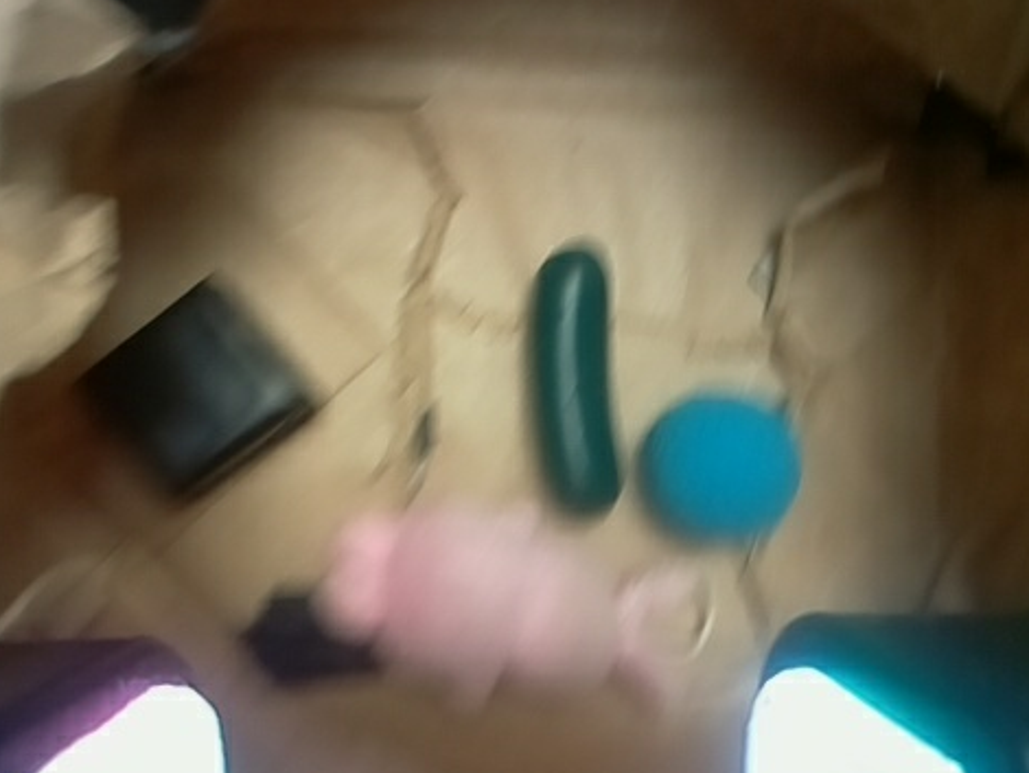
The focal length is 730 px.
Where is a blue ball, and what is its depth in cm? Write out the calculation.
Pixel: (721, 458)
Opposite edges: (640, 467), (800, 467)
Apparent size = 800 − 640 = 160 px
True size ≈ 4.2 cm
Distance from the camera = focal length × true size ÷ apparent size = 730 × 4.2 ÷ 160 = 19.2 cm
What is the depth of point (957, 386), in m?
0.21
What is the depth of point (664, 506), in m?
0.20
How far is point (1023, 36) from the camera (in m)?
0.14
